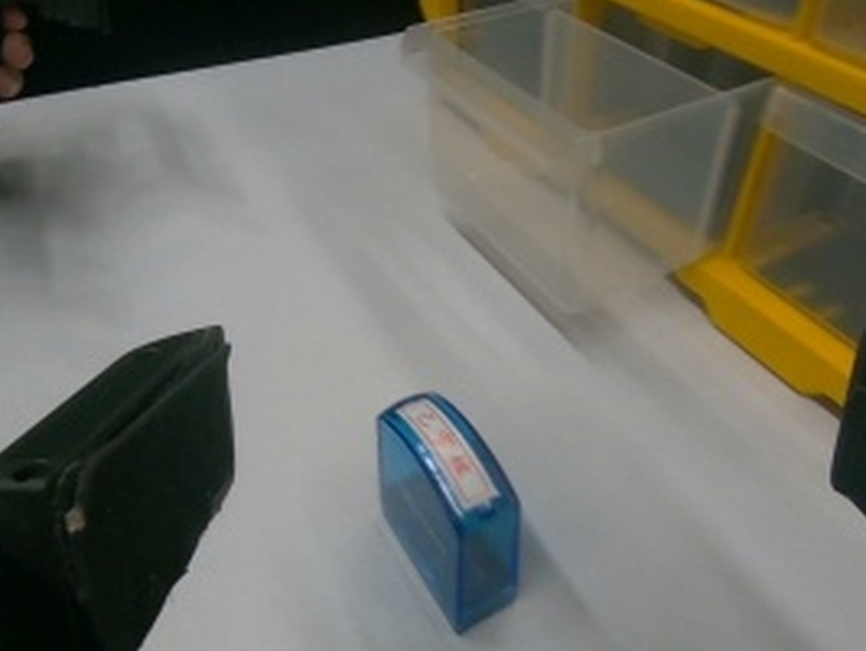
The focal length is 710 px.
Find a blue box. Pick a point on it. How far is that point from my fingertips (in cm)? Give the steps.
Where the fingertips would meet: pixel (516, 379), depth ≈ 11.2 cm
Blue box: pixel (450, 502), depth ≈ 18.1 cm
Forward = object depth - fingertip depth = 18.1 - 11.2 = 6.9 cm
Right of the fingertips ≈ -1.1 cm
Down from the fingertips ≈ 3.7 cm
Total distance = √(forward² + right² + down²) = √(6.9² + (-1.1)² + 3.7²) = 7.9 cm
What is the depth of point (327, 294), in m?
0.328
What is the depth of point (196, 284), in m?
0.332
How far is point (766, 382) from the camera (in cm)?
28.7
